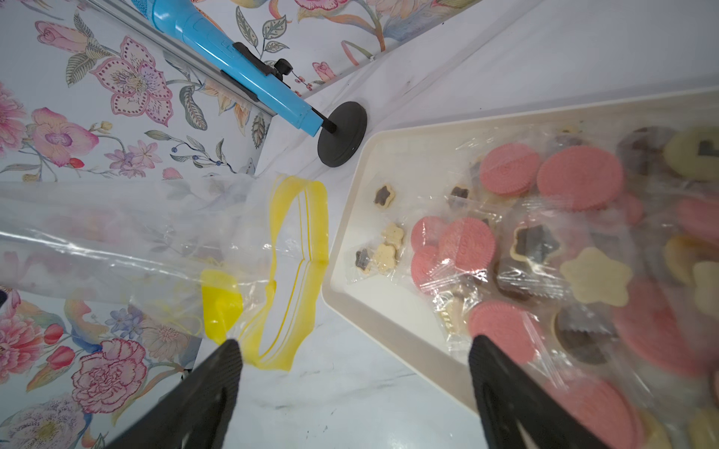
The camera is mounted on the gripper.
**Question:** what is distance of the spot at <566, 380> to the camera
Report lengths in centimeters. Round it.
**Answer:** 15 cm

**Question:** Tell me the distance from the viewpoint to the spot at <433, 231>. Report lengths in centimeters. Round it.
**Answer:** 24 cm

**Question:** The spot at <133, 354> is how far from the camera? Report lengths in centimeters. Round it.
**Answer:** 61 cm

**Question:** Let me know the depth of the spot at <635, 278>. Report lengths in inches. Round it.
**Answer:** 5 in

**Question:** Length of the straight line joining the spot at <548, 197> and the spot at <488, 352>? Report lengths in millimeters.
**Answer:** 134 mm

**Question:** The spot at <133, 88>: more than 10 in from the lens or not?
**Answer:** Yes

